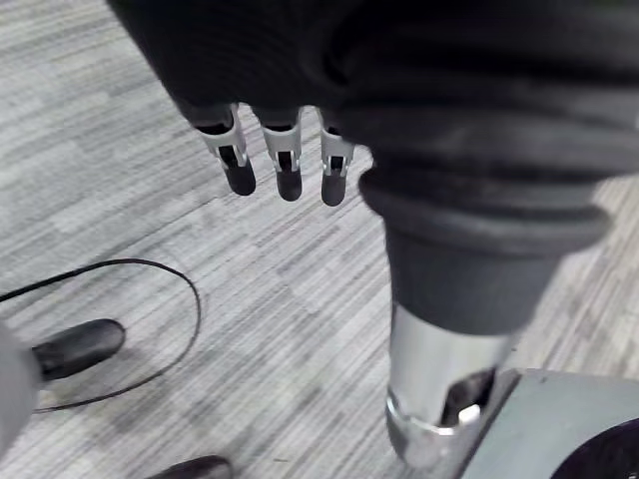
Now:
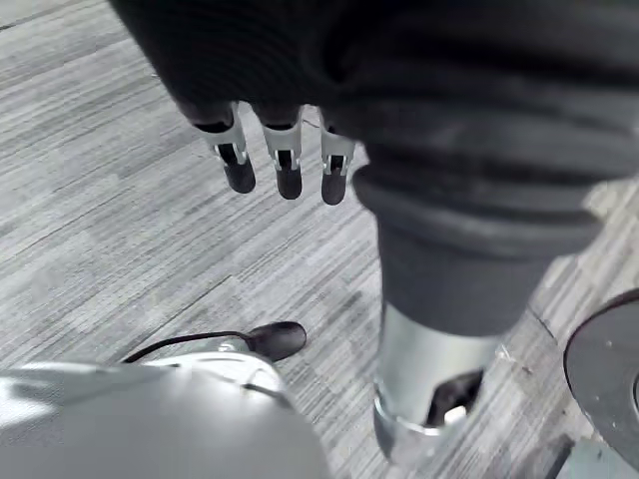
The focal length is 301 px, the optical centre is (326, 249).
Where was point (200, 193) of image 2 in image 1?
hidden
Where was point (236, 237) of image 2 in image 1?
hidden
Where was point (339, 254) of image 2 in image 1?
hidden
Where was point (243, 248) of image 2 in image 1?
hidden
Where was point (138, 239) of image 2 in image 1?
[136, 144]
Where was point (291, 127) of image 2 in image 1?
on the gripper
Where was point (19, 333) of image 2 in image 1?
[21, 216]
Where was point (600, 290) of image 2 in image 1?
hidden
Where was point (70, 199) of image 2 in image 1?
[72, 101]
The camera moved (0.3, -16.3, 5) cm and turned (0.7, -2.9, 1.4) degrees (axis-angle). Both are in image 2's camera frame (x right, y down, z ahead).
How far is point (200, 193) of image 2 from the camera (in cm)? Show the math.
Same point in image 1: hidden, so can't triangulate
Estimated depth ≈ 58.2 cm
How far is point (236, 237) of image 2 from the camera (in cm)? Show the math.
Same point in image 1: hidden, so can't triangulate
Estimated depth ≈ 58.0 cm
